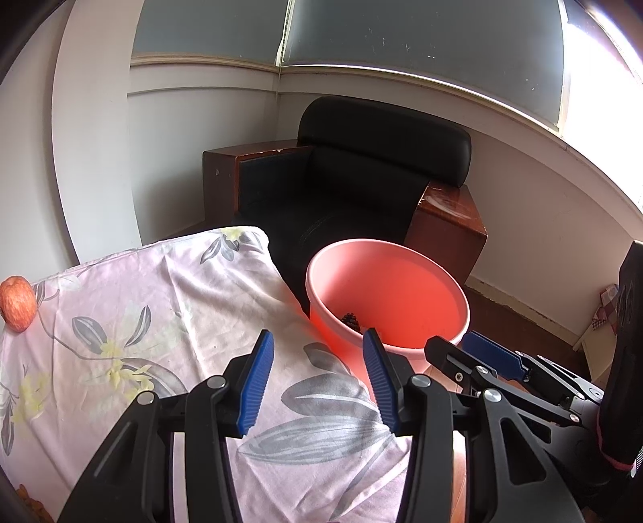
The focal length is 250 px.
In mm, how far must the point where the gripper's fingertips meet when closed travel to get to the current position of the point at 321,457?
121

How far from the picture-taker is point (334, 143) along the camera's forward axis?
3.353ft

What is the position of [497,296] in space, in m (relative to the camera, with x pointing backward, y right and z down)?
(-1.173, 1.033, 0.132)

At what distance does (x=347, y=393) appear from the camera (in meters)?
0.213

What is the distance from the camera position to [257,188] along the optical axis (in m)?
0.830

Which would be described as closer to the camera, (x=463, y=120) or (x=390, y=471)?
(x=390, y=471)

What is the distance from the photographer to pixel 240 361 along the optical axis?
0.303 feet

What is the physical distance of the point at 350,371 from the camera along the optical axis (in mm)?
244

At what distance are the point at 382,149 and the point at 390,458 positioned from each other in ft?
3.503

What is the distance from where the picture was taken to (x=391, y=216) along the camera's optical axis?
95.1 cm

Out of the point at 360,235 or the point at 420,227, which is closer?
the point at 420,227

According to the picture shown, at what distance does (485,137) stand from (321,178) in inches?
32.07

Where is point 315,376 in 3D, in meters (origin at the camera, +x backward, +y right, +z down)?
(-0.226, -0.005, 0.099)

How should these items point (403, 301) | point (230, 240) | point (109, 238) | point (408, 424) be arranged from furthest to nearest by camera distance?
point (109, 238) > point (403, 301) > point (230, 240) > point (408, 424)

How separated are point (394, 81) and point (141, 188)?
1284 millimetres

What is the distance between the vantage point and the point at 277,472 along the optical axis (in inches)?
5.83

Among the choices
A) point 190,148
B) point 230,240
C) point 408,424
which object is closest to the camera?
point 408,424

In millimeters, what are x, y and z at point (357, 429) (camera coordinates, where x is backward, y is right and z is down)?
(-185, 33, 136)

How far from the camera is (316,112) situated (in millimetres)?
1010

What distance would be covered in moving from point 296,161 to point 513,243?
1145 mm

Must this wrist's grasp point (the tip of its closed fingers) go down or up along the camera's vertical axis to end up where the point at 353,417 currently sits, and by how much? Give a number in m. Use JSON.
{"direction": "down", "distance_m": 0.093}

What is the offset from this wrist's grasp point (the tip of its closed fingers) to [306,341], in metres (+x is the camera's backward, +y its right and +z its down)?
(-0.125, -0.015, 0.037)

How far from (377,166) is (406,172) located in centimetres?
12.3

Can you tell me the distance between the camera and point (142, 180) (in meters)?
0.844

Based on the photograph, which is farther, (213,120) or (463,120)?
(213,120)

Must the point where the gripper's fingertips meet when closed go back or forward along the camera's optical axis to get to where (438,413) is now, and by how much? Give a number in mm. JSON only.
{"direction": "back", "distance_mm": 71}

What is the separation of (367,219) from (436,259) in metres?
0.388
